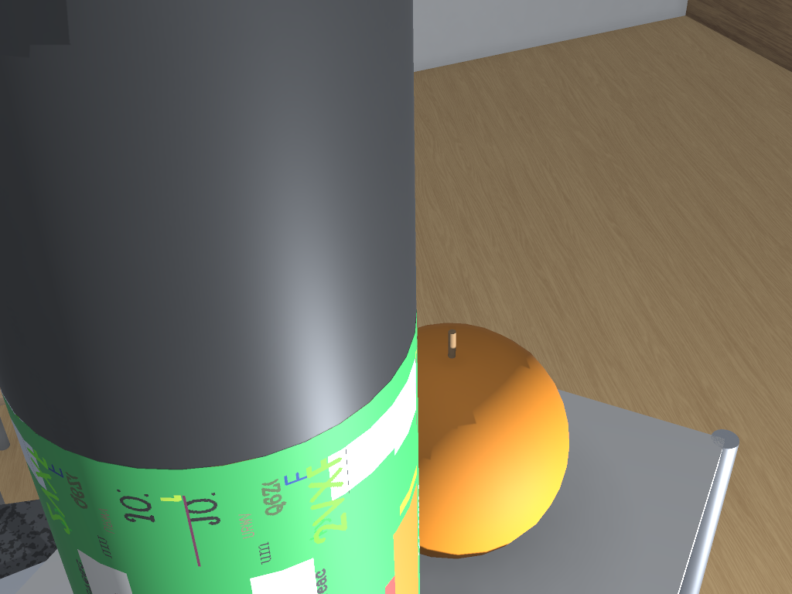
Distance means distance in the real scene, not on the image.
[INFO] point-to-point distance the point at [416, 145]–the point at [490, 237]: 57.0 cm
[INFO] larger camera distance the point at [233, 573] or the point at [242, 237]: The point at [233, 573]
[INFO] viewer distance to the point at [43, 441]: 18.2 cm
